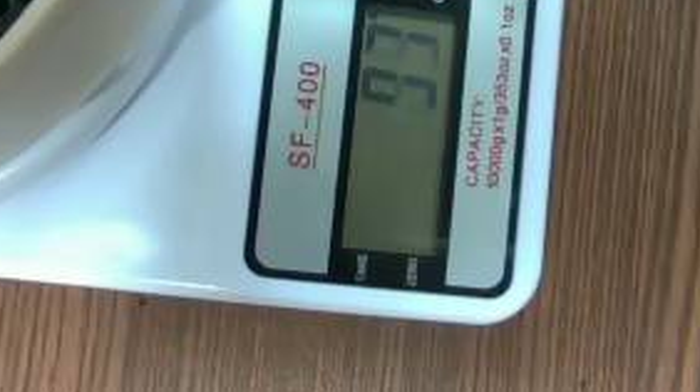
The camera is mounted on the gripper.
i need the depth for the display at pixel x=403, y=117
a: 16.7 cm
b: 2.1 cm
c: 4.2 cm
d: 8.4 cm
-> a: 16.7 cm
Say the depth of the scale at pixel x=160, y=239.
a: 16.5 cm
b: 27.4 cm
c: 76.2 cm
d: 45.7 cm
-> a: 16.5 cm
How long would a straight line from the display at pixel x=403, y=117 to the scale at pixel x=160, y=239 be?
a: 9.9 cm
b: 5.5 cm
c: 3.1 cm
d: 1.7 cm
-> b: 5.5 cm
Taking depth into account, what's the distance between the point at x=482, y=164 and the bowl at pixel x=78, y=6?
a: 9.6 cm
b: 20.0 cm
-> a: 9.6 cm
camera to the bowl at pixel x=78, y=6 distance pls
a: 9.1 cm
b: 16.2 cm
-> a: 9.1 cm
